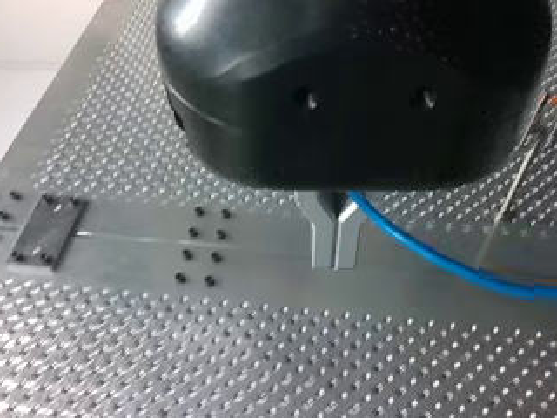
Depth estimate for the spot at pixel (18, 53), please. In camera coordinates, the spot at pixel (18, 53) has a depth of 186.2 centimetres.
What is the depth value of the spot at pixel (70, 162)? The distance between the lens and the spot at pixel (70, 162) is 64.9 centimetres.
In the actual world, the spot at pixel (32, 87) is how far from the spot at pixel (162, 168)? The distance from the spot at pixel (32, 87) to the spot at pixel (162, 168) is 145.3 centimetres.
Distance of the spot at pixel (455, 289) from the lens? The distance between the lens and the spot at pixel (455, 289) is 52.1 centimetres.
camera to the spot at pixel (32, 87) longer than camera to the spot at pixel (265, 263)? Yes.
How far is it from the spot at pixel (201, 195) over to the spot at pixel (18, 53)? The direct distance between the spot at pixel (201, 195) and the spot at pixel (18, 53) works out to 157.1 centimetres.
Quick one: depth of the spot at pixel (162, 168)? The z-distance from the camera to the spot at pixel (162, 168) is 64.2 centimetres.
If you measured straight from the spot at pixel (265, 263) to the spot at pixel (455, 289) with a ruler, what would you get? The distance from the spot at pixel (265, 263) to the spot at pixel (455, 289) is 19.3 centimetres.
